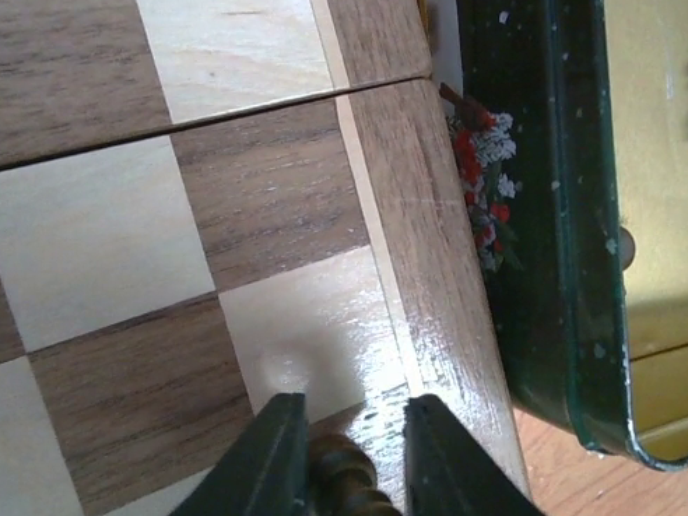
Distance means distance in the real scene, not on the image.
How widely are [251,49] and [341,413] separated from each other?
0.229 feet

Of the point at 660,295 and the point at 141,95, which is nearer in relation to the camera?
the point at 141,95

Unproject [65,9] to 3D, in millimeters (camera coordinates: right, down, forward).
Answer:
(-45, -40, 85)

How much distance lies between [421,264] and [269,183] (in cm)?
3.5

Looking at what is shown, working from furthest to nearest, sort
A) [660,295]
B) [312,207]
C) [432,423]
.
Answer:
[660,295]
[312,207]
[432,423]

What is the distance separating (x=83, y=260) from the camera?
89mm

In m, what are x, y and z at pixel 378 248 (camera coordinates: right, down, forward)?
(0.007, -0.002, 0.108)

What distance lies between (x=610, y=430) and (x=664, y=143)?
108 mm

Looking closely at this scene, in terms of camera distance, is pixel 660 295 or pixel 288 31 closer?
pixel 288 31

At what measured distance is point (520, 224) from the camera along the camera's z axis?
113 mm

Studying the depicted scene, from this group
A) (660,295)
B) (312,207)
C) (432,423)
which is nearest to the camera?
(432,423)

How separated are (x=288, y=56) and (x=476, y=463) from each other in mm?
74

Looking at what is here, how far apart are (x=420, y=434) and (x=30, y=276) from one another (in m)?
0.07

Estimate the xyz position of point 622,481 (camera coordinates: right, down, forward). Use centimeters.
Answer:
(8.6, 6.9, 17.0)

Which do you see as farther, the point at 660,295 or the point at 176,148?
the point at 660,295

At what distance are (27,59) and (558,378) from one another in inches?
4.30

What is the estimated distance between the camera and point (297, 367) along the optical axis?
103 millimetres

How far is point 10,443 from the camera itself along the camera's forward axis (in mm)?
86

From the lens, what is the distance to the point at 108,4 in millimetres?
88

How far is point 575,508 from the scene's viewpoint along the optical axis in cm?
16.3

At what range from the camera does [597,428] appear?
0.10 meters

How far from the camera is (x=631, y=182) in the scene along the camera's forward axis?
162mm

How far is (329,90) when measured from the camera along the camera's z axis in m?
0.10
